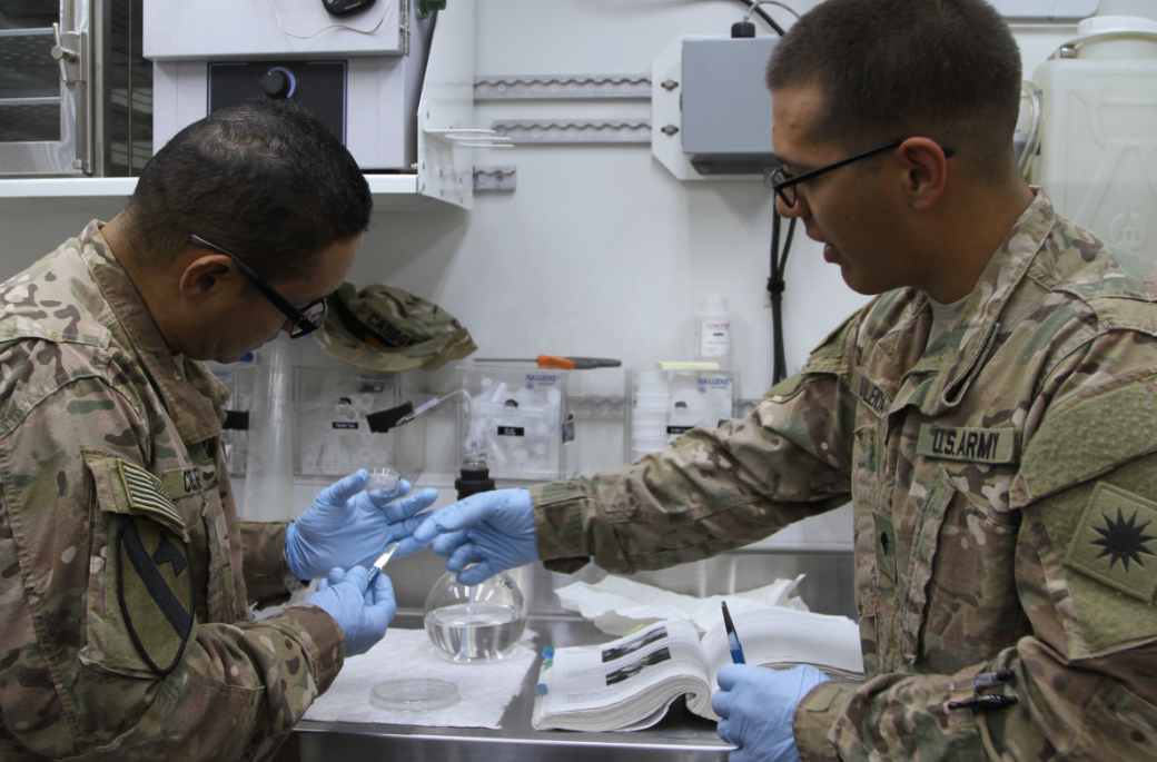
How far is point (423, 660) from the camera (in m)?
1.325
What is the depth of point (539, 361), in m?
1.877
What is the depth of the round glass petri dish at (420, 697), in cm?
124.9
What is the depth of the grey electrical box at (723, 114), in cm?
163.9
